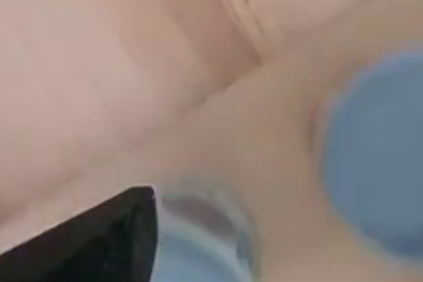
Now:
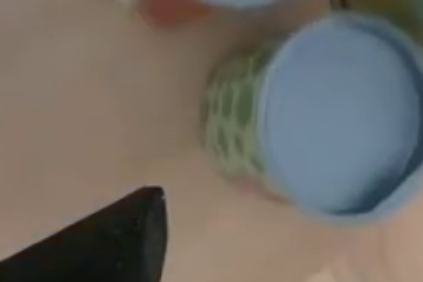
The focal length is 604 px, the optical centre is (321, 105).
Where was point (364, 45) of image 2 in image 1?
out of view
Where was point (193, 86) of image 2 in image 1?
out of view
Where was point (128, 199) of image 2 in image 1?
on the gripper
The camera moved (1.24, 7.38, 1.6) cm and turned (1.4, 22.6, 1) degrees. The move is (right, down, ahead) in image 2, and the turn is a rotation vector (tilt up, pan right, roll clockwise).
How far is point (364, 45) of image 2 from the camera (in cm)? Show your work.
Same point in image 1: out of view, so can't triangulate
Estimated depth ≈ 18.7 cm
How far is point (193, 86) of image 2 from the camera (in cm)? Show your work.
Same point in image 1: out of view, so can't triangulate
Estimated depth ≈ 21.8 cm
